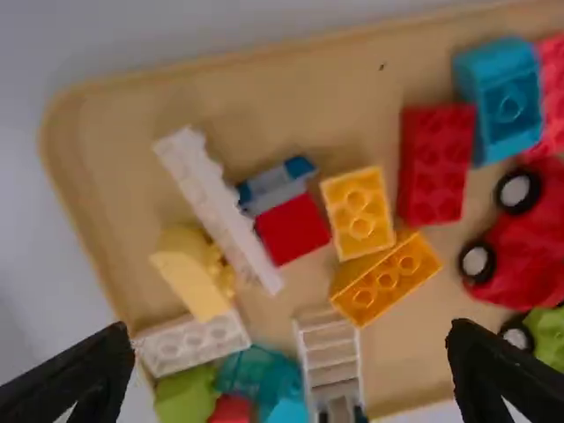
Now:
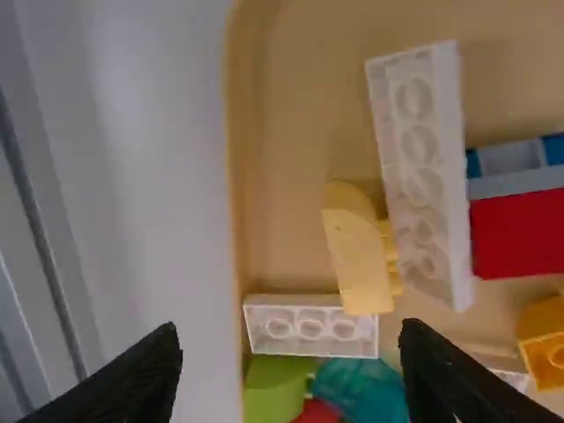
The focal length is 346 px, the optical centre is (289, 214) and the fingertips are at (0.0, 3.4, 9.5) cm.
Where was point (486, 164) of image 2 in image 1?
[256, 188]
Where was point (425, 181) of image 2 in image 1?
[214, 213]
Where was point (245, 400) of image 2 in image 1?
[160, 413]
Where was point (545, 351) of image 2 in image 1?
[350, 299]
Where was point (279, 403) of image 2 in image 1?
[190, 406]
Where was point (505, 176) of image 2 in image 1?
[268, 194]
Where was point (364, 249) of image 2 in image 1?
[189, 273]
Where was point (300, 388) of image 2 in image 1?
[206, 390]
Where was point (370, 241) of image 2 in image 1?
[191, 265]
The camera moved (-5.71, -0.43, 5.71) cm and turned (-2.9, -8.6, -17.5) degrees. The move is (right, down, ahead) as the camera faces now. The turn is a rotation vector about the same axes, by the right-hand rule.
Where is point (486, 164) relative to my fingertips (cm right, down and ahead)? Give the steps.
Same point in image 1: (256, 188)
Lens distortion: small
Corrected for the turn = (256, 188) rotated by (2.9, 8.6, 17.5) degrees = (319, 170)
Disparity in x = 319 - 486 = -167 px
Pixels from centre = 319 - 289 = 30 px
Depth = (focal length · move right - pixels from centre · move ahead) / disparity = (346 · (-5.71) - 30 · 5.71) / (-167) = (-1975.66 - 171.3) / (-167) = -2146.96 / (-167) = 12.9 cm
Right of the camera = (x - centre x) · depth / focal length = (486 - 289) · 12.9 / 346 = 7.3 cm
Down from the camera = (y - centre y) · depth / focal length = (164 - 214) · 12.9 / 346 = -1.9 cm
Offset = (right, down, depth) - fingertips = (7.3, -1.9, 12.9) - (0.0, 3.4, 9.5) = (7.3, -5.3, 3.4) cm
Would closing now pinch that exact spot? no
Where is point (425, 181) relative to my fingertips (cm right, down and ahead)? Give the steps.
Same point in image 1: (214, 213)
Lens distortion: small
Corrected for the turn = (214, 213) rotated by (2.9, 8.6, 17.5) degrees = (272, 182)
Disparity in x = 272 - 425 = -153 px
Pixels from centre = 272 - 289 = -17 px
Depth = (focal length · move right - pixels from centre · move ahead) / disparity = (346 · (-5.71) - (-17) · 5.71) / (-153) = (-1975.66 - (-97.07)) / (-153) = -1878.59 / (-153) = 12.3 cm
Right of the camera = (x - centre x) · depth / focal length = (425 - 289) · 12.3 / 346 = 4.8 cm
Down from the camera = (y - centre y) · depth / focal length = (181 - 214) · 12.3 / 346 = -1.2 cm
Offset = (right, down, depth) - fingertips = (4.8, -1.2, 12.3) - (0.0, 3.4, 9.5) = (4.8, -4.6, 2.8) cm
Would closing now pinch that exact spot? no
